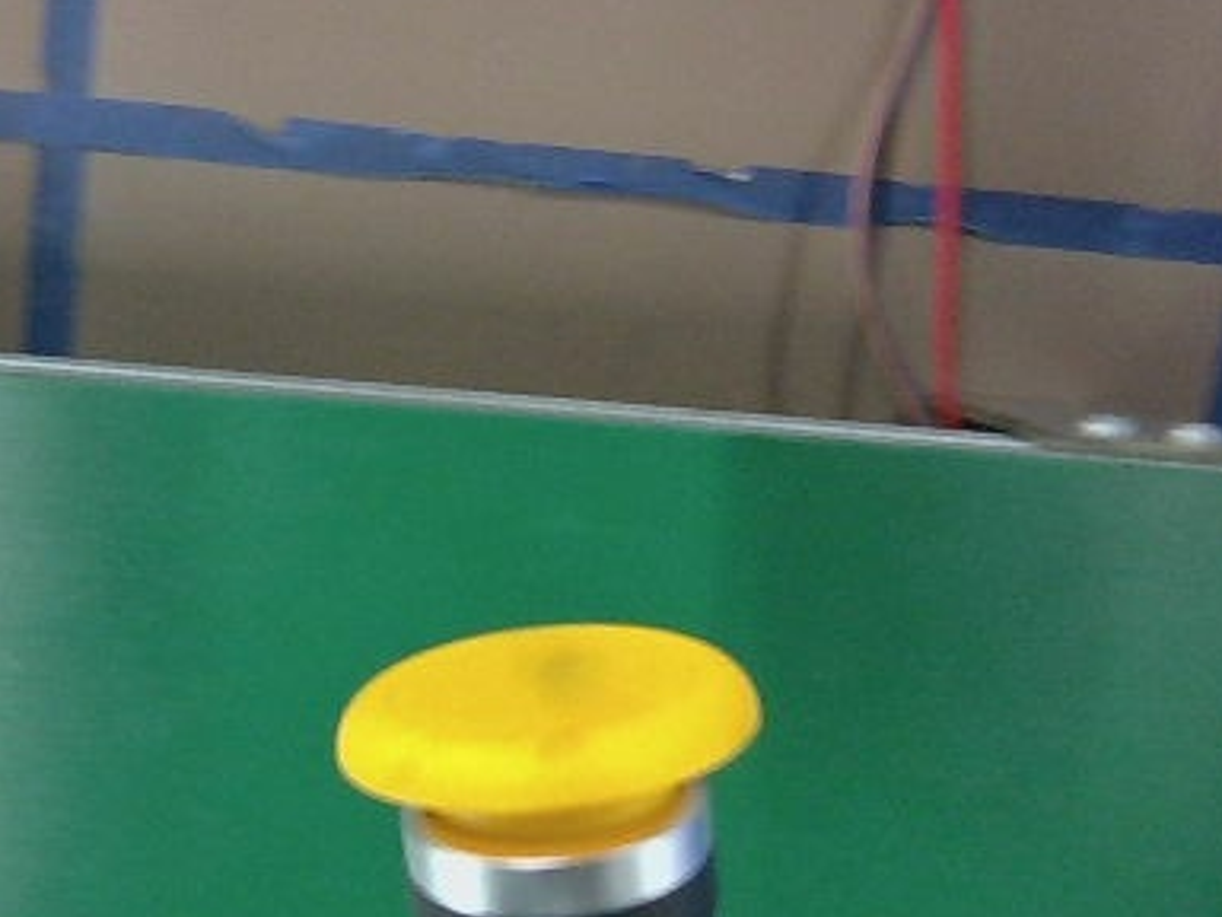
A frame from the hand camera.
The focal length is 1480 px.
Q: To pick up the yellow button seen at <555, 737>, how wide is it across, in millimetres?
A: About 42 millimetres.
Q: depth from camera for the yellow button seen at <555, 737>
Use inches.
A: About 5.6 inches.
